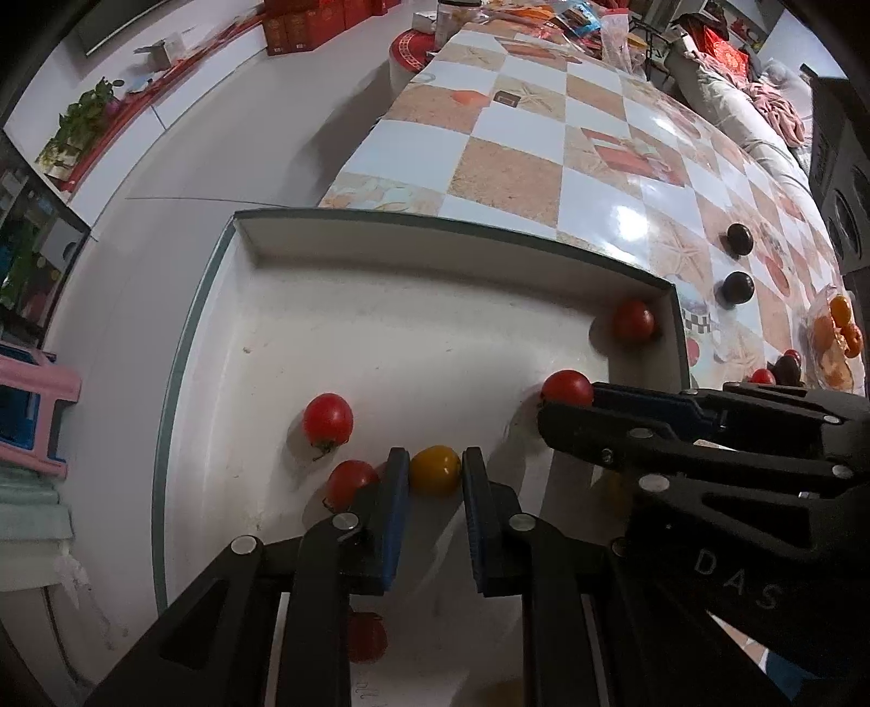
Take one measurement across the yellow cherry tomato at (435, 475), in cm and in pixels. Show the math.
Real span ≈ 1.9 cm
Edge pixels: (435, 445), (435, 496)
Apparent span = 496 - 445 = 51 px
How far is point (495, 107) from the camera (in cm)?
19.6
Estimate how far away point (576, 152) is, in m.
0.19
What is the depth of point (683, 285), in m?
0.17
